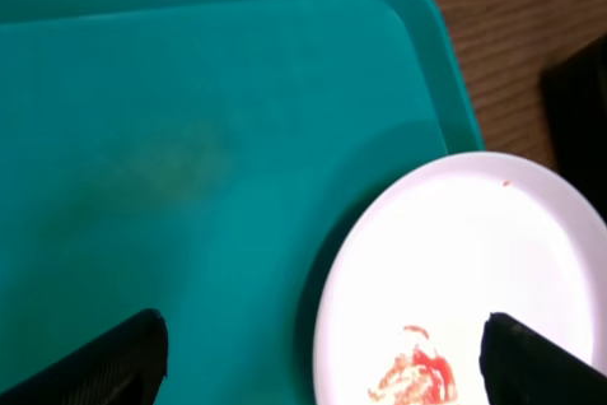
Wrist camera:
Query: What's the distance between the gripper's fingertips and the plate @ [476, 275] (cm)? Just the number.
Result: 15.7
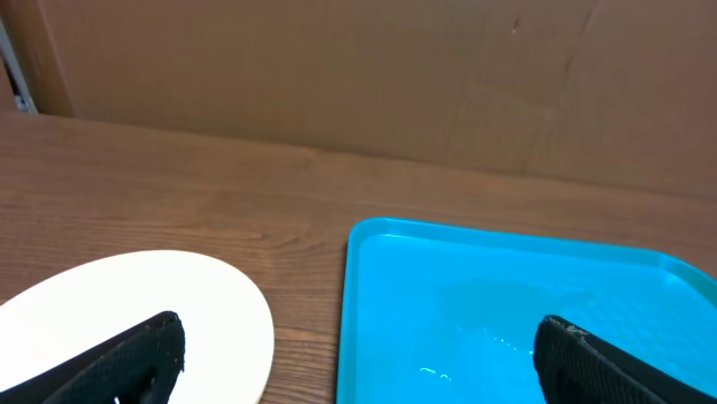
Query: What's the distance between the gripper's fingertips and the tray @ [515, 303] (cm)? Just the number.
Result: 30.2
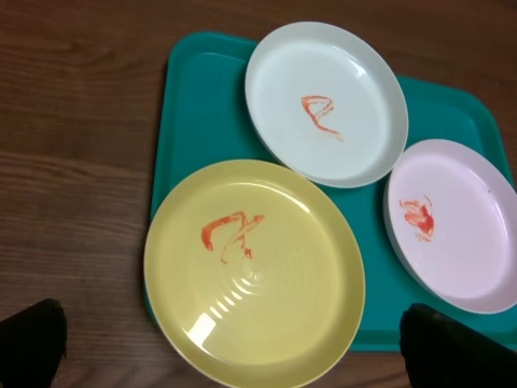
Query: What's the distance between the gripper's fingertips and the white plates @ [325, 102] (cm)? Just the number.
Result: 32.5
